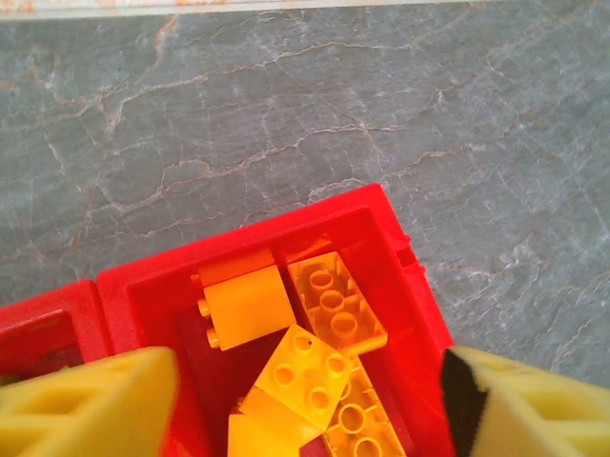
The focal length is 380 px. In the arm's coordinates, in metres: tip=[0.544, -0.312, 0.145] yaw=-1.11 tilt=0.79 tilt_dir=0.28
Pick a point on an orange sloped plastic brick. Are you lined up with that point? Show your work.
Orange sloped plastic brick: at (341, 318)
Spot straight below the gripper: (278, 362)
Error right in the picture ≈ 0.033 m
Error up in the picture ≈ 0.019 m
Picture right, in the arm's axes = (cos(yaw), sin(yaw)) = (cos(-1.11), sin(-1.11)) = (0.445, -0.896)
Picture up, in the arm's axes = (-sin(yaw), cos(yaw)) = (0.896, 0.445)
Move = error right × picture right + error up × picture up = 0.033 × (0.445, -0.896) + 0.019 × (0.896, 0.445) = (0.032, -0.021) m
Target = tip + move = (0.544, -0.312) + (0.032, -0.021) = (0.576, -0.333) m
Distance to move = √(0.032² + (-0.021)²) = 0.038 m
Lined up (within 0.02 m)? 0.038 ≥ 0.02, so no
